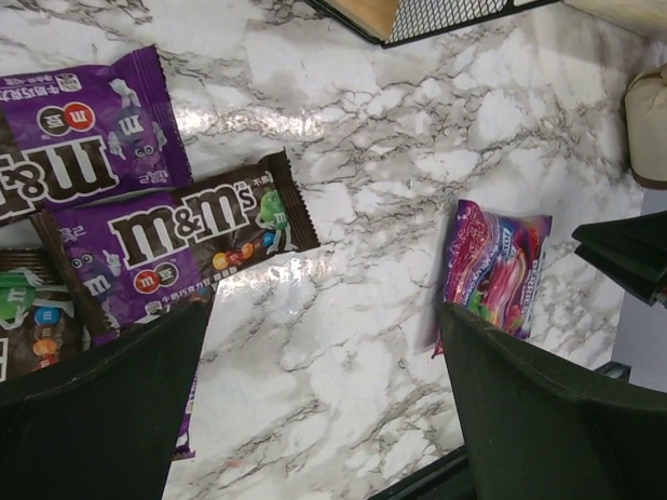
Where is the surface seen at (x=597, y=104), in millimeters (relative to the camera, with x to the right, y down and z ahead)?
(297, -164, 470)

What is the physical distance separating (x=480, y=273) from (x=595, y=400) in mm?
306

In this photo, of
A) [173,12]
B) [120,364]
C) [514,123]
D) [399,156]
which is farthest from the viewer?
[514,123]

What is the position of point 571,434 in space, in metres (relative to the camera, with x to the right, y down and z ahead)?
(0.037, 0.029, 0.065)

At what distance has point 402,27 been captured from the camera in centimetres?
26.3

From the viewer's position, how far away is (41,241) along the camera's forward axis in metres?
0.174

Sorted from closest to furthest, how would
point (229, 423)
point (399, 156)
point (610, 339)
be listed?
point (229, 423)
point (399, 156)
point (610, 339)

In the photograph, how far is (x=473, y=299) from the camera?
35.8 centimetres

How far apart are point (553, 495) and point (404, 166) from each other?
26.4 centimetres

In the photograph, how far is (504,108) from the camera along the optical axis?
372mm

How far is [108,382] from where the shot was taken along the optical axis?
89 mm

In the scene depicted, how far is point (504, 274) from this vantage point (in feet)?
1.217

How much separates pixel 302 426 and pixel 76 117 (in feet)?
0.787

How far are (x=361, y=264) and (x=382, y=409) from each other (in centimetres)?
13.6

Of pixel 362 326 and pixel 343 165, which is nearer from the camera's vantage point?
pixel 343 165

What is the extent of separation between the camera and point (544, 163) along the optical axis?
16.90 inches

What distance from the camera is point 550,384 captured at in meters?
0.075

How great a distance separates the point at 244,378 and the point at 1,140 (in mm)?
177

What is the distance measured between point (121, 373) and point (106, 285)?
0.110 meters

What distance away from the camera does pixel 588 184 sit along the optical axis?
0.495 m

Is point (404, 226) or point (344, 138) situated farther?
point (404, 226)

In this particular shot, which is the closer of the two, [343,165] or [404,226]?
[343,165]

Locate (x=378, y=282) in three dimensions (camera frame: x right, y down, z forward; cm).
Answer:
(3.4, 2.5, 32.2)
